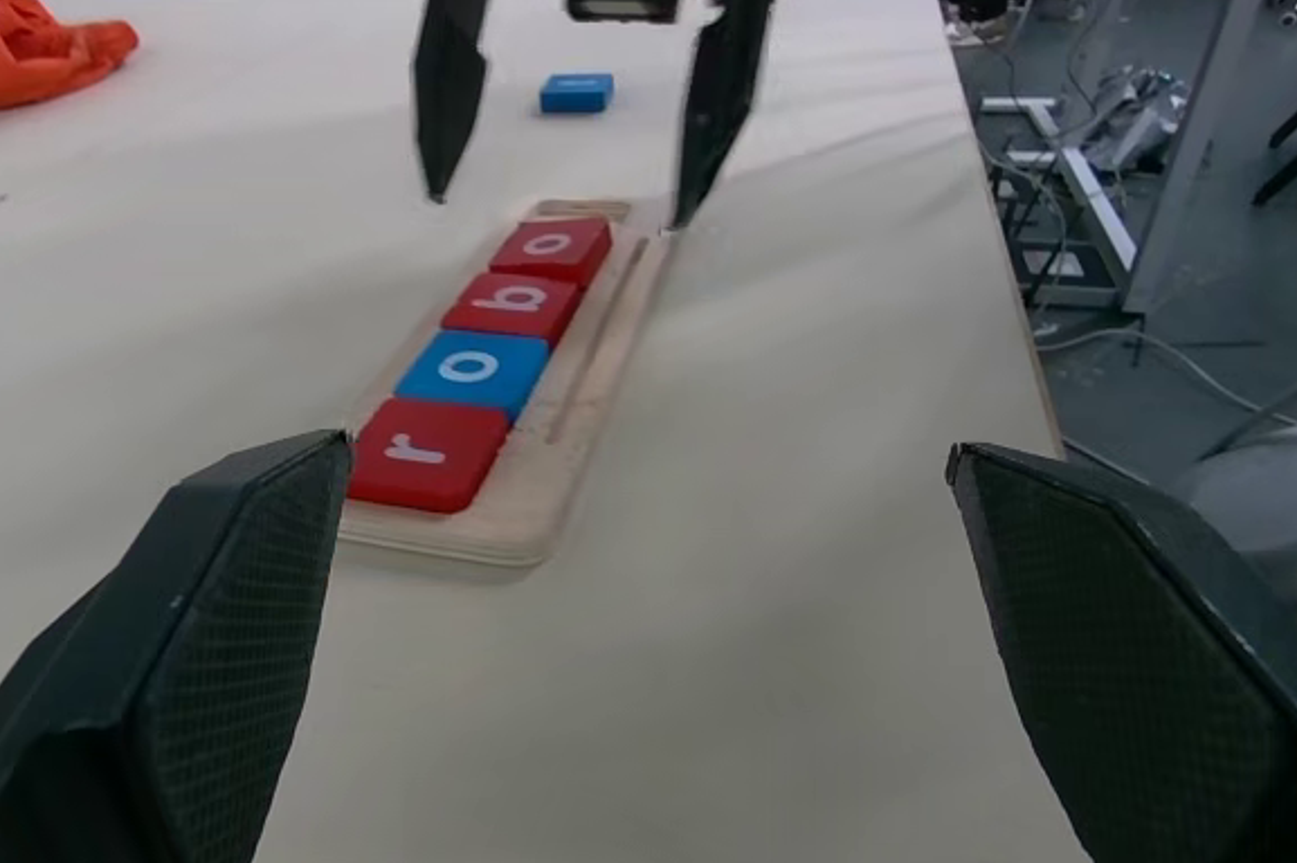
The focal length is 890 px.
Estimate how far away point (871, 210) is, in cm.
28.2
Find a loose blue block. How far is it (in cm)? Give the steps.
Location: (578, 88)
Opposite edges: (540, 95), (612, 95)
Apparent size = 612 - 540 = 72 px
True size: about 2.9 cm
Depth = focal length * true size / apparent size = 890 * 2.9 / 72 = 35.8 cm
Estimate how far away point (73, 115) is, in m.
0.43
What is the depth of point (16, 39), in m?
0.47
